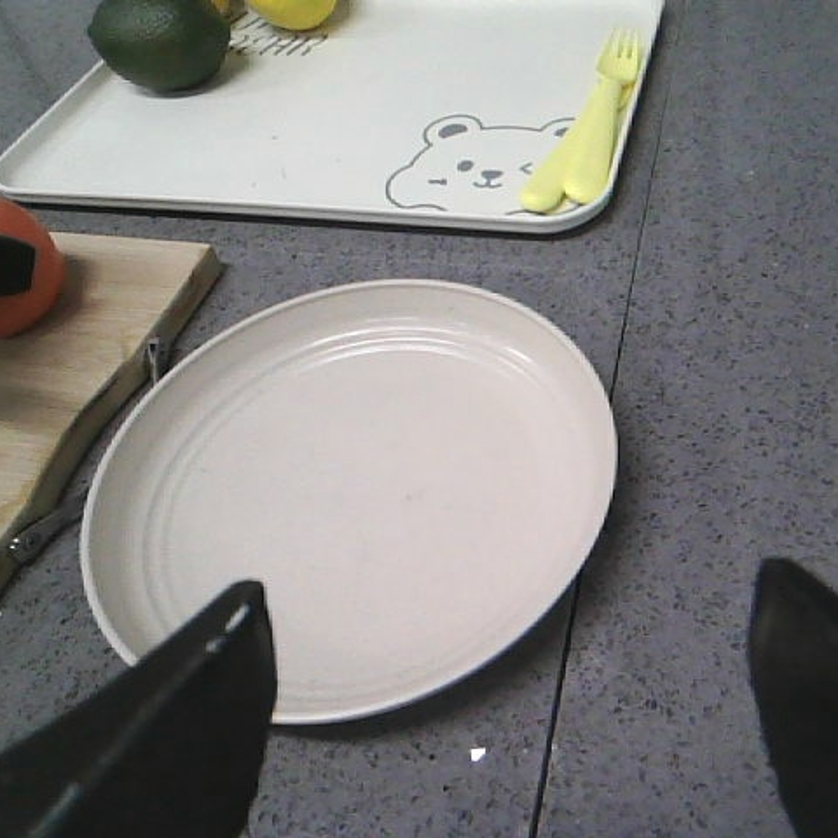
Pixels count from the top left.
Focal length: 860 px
Check which is nearer my gripper tips — the wooden cutting board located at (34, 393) or the off-white plate located at (391, 449). My pick is the off-white plate.
